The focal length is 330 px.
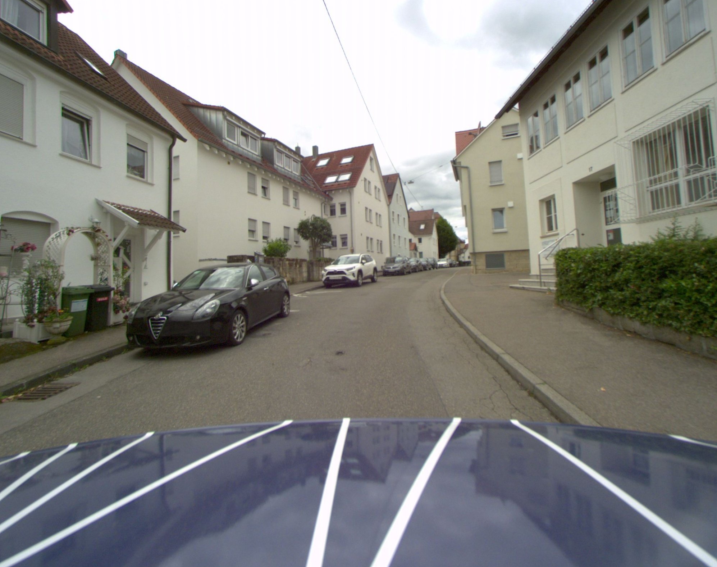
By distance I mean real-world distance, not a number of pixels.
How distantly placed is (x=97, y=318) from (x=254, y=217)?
13.1 metres

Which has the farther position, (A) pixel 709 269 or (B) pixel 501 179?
(B) pixel 501 179

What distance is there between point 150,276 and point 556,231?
14.0 m

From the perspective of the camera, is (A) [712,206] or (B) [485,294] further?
(B) [485,294]

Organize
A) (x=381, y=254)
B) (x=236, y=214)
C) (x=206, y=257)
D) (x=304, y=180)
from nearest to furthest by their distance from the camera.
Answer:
(x=206, y=257), (x=236, y=214), (x=304, y=180), (x=381, y=254)

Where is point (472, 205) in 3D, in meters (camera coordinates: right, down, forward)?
(7.00, -4.81, 20.20)

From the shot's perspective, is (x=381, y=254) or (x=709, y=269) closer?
(x=709, y=269)

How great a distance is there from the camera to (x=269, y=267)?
1596 cm

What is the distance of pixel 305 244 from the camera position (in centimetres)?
2421

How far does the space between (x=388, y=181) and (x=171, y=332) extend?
39.1 metres

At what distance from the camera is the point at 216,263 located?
48.8 ft

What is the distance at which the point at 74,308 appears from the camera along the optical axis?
19.4 ft

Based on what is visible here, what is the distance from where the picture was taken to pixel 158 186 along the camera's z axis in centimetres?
1022

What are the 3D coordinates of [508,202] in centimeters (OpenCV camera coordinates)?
(892, -487, 1957)

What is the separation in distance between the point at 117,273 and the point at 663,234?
12.5 meters

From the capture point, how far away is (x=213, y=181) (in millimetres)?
15814

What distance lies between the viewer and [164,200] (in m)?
10.5

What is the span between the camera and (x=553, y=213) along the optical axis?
1212cm

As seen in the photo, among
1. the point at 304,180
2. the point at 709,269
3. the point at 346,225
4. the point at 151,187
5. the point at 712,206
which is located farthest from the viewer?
the point at 346,225

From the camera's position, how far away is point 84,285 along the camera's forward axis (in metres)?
7.99

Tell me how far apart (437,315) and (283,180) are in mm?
16434

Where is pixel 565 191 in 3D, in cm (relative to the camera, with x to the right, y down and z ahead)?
(692, -309, 1103)

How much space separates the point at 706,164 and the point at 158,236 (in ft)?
44.1
